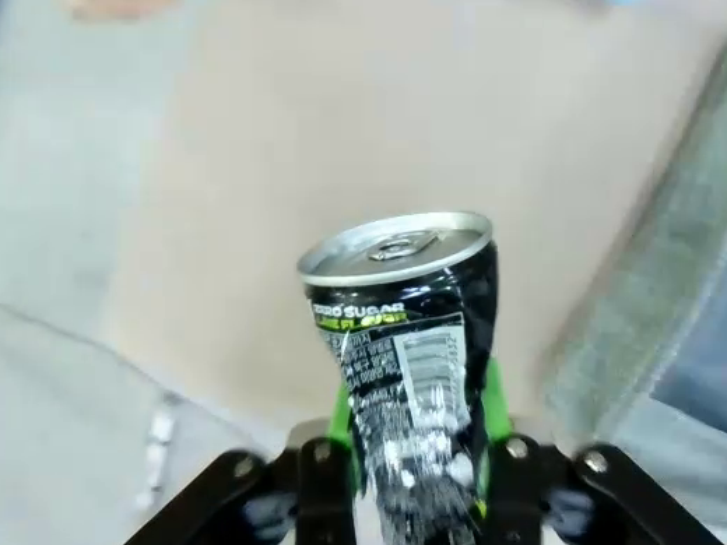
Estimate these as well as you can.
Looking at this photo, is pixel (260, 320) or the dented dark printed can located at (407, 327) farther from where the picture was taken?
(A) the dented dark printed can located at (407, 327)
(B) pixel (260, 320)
B
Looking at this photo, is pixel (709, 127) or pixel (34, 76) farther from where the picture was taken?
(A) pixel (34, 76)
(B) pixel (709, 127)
A
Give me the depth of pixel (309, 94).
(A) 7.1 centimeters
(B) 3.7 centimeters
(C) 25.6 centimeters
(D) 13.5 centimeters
C
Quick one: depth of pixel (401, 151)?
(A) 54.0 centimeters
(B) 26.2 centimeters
B
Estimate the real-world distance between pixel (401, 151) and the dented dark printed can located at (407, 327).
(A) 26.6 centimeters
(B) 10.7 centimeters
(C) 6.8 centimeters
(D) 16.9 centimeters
D
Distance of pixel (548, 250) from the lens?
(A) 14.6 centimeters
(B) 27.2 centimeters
B
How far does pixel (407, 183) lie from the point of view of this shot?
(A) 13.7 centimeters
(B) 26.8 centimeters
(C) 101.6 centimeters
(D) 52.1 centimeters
B
